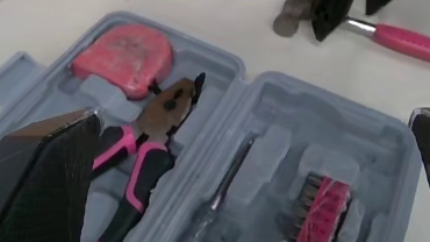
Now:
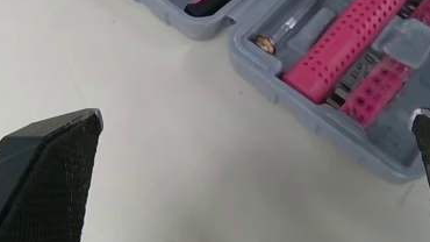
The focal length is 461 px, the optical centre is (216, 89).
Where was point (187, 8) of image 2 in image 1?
out of view
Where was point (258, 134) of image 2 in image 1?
out of view
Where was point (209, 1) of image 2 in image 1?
out of view
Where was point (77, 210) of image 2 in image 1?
on the gripper
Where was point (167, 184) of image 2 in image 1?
out of view
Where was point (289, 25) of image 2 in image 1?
out of view
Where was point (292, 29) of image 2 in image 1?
out of view
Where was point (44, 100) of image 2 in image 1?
out of view
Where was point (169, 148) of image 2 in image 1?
out of view
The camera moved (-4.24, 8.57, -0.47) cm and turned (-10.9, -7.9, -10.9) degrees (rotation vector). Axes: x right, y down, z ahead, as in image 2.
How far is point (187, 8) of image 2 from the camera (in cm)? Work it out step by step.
In image 1: out of view, so can't triangulate
Estimated depth ≈ 25.4 cm
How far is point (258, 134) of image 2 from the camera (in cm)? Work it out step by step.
In image 1: out of view, so can't triangulate
Estimated depth ≈ 23.2 cm
